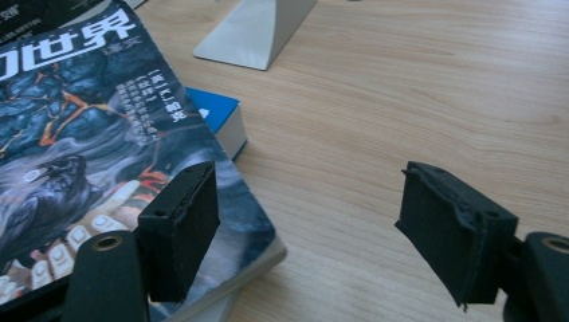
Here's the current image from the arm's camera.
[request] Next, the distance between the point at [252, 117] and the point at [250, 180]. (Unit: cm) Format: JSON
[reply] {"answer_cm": 5.9}
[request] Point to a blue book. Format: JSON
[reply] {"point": [216, 110]}
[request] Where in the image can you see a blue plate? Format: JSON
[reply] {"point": null}
